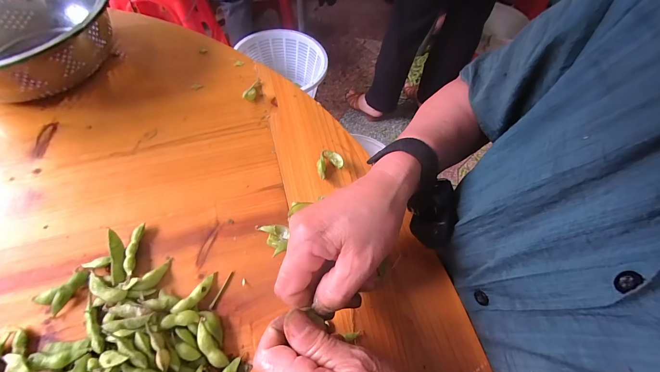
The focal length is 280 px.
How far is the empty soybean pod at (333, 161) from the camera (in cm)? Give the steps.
Endpoints: (317, 172), (342, 156)
Physical size ≈ 3.3 cm
Apparent size = √((342 - 317)² + (172 - 156)²) = 30 px
Distance = focal length × physical size / apparent size = 280 × 3.3 / 30 = 30.8 cm
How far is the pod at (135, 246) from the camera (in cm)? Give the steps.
Endpoints: (141, 223), (127, 277)
Physical size ≈ 5.3 cm
Apparent size = √((141 - 127)² + (277 - 223)²) = 56 px
Distance = focal length × physical size / apparent size = 280 × 5.3 / 56 = 26.5 cm
